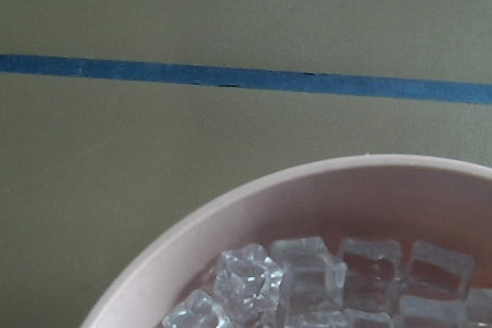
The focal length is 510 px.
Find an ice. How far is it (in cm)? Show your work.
Position in the image: (373, 276)
Edge pixels: (370, 241), (370, 310)
Span in pixels = 310 - 241 = 69 px
Actual span ≈ 2.7 cm
Distance = focal length * actual span / span in pixels = 510 * 2.7 / 69 = 20.0 cm
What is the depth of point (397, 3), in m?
0.26
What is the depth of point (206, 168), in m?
0.25
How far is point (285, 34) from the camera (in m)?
0.26
